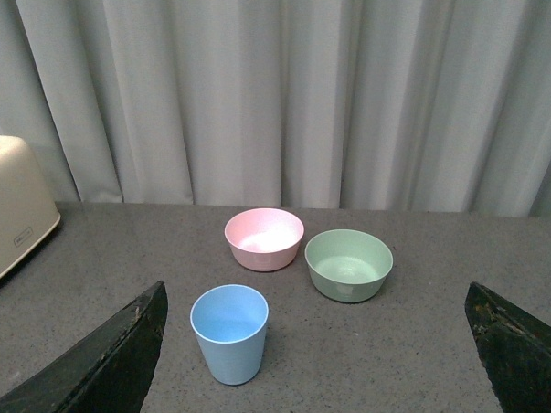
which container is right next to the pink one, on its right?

the green one

Farther one, pixel x=223, y=130 or pixel x=165, y=7? Format: JSON

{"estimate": "pixel x=223, y=130"}

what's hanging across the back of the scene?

a grey curtain

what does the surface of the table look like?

dark grey and speckled

